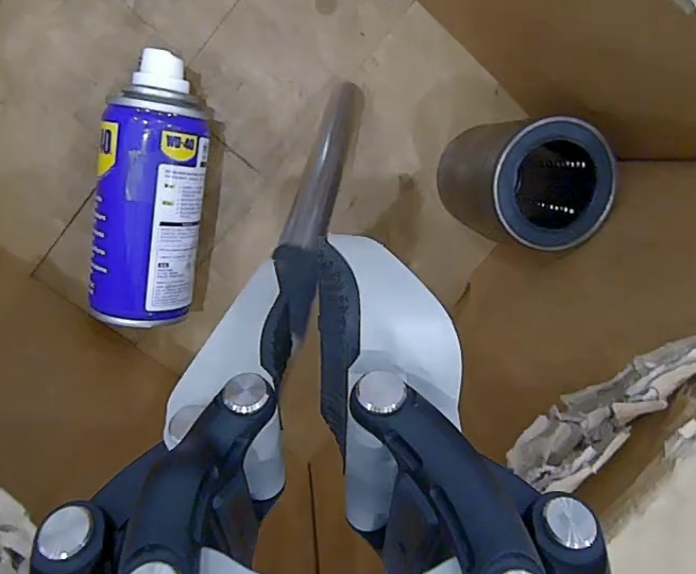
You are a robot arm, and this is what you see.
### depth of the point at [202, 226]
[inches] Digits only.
10.0

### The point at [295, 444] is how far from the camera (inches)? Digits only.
11.2

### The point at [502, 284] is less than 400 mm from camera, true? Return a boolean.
true

